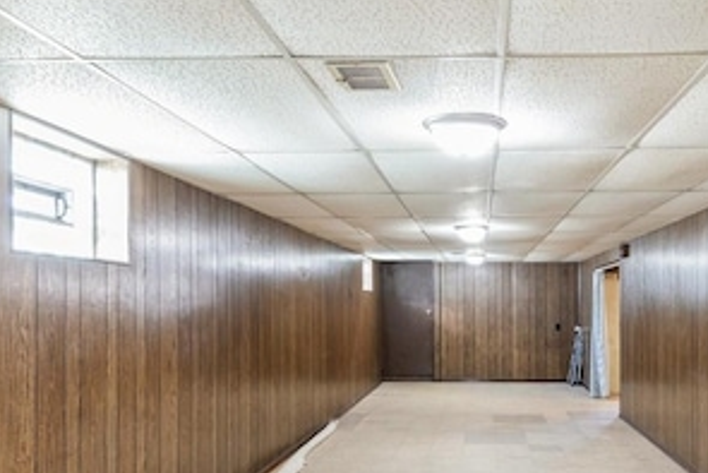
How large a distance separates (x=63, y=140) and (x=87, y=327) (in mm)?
832

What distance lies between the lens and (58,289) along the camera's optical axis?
2850mm

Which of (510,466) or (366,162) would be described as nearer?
(366,162)

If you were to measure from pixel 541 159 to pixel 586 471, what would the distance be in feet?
9.95

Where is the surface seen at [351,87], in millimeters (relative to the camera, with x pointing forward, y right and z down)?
(2153, 16, -484)

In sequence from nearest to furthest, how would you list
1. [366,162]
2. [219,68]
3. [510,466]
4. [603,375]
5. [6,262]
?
1. [219,68]
2. [6,262]
3. [366,162]
4. [510,466]
5. [603,375]

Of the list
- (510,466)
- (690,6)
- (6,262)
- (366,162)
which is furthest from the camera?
(510,466)

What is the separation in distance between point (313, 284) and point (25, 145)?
4.11 metres

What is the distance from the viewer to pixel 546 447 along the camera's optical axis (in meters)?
5.58

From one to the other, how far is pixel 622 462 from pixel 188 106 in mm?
4551

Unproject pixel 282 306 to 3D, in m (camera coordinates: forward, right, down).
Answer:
(5.80, -0.60, 0.66)

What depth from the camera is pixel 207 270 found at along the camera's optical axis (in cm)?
428

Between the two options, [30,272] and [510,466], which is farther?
[510,466]

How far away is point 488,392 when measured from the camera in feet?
31.0

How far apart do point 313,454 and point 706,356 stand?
139 inches

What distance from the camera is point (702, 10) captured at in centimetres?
147

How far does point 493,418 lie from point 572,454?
6.31ft

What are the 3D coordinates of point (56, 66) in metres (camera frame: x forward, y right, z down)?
(2.13, -0.88, -0.50)

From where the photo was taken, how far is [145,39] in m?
1.88

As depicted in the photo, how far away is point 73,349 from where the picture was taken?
292cm

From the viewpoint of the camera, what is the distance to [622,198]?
4040mm

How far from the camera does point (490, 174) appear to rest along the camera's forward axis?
3.41m
